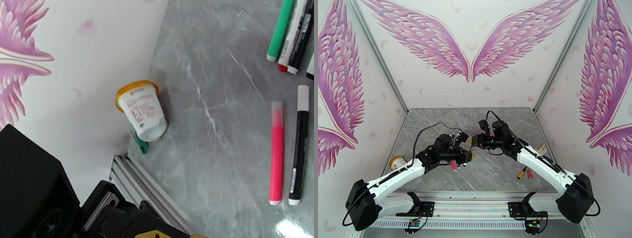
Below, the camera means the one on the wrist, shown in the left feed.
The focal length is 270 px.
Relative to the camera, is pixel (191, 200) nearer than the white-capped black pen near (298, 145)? No.
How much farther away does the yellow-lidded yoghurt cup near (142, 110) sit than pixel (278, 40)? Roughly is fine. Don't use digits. Twenty-one centimetres.
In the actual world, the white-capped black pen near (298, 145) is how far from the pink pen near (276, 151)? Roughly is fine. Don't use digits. Three centimetres.
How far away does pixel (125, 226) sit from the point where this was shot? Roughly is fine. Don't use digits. Fifteen centimetres.
